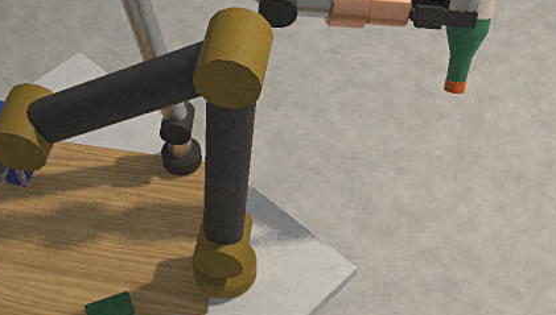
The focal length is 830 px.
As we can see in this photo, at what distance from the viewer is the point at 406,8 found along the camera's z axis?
45.56 inches

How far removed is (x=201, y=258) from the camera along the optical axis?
125.6 cm

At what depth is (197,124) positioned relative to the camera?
2467mm

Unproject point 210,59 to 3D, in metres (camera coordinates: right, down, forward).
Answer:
(-0.075, -0.109, 0.917)

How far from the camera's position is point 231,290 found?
1309 mm

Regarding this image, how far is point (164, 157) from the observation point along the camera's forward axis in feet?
4.816

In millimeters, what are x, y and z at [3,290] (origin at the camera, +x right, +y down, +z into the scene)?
(-453, 220, 1333)

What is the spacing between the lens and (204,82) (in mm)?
944

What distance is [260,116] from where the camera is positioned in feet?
8.165

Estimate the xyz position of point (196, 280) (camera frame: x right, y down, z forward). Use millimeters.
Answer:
(-133, 199, 1330)

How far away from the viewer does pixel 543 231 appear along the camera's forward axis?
2246mm

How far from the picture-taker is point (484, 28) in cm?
118.3
